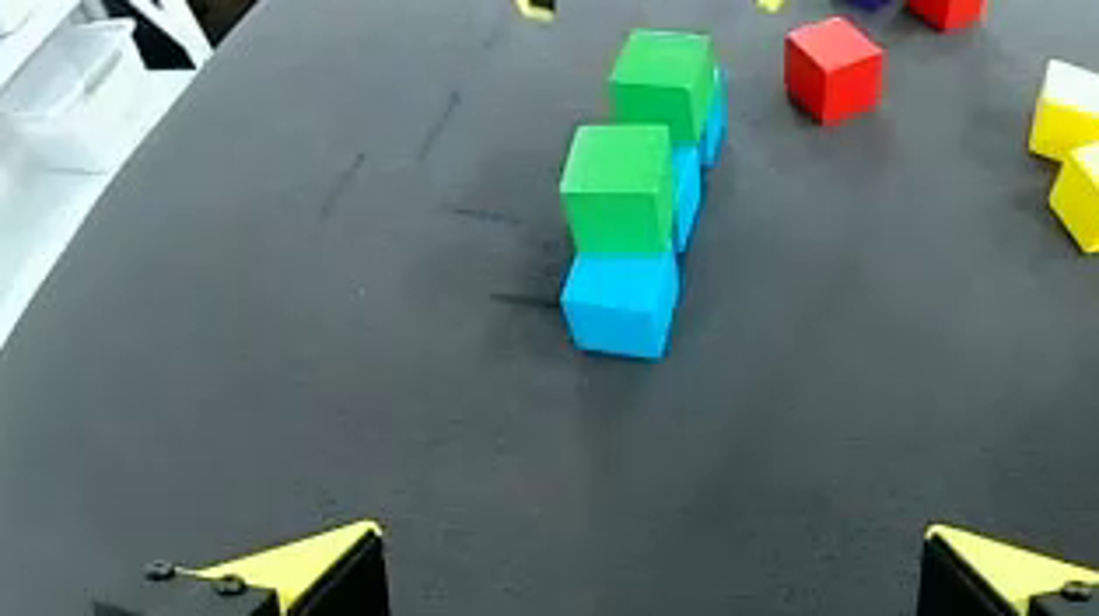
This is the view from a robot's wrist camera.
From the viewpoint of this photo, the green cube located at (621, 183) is 9 inches away.
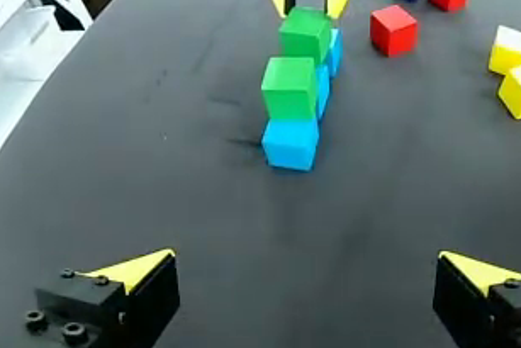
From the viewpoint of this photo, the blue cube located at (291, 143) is 9 inches away.
